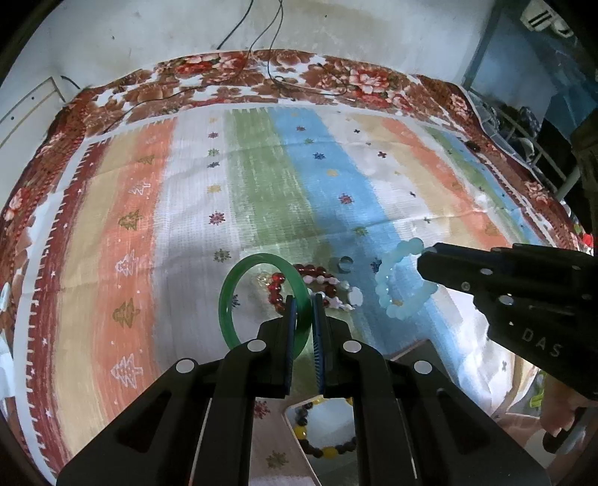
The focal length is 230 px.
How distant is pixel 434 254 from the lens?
0.12m

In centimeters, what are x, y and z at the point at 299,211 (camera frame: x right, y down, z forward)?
(-0.5, -5.0, 31.9)

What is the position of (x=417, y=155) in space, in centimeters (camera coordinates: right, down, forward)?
(28.0, -22.4, 48.2)

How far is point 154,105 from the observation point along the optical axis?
456 millimetres

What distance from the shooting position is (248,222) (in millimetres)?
295

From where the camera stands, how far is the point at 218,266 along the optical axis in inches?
9.94

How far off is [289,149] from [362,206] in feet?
0.58

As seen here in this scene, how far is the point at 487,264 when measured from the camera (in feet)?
0.31

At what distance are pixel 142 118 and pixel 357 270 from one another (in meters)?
0.62

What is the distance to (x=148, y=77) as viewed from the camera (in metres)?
0.52

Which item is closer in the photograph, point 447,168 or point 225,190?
point 225,190

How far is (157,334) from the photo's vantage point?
19.3 cm

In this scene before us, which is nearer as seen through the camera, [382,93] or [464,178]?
[464,178]

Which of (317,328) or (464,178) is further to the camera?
(464,178)

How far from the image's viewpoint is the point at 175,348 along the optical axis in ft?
0.62

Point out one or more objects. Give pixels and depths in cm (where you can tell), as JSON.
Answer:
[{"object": "green bangle", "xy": [239, 295]}, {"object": "pink-and-white bead bracelet", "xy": [329, 280]}, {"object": "striped cloth", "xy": [262, 180], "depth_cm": 34.3}, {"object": "floral blanket", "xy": [239, 71], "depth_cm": 60.5}]

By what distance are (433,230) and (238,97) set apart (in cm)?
57.6

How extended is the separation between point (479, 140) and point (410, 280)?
0.96 metres
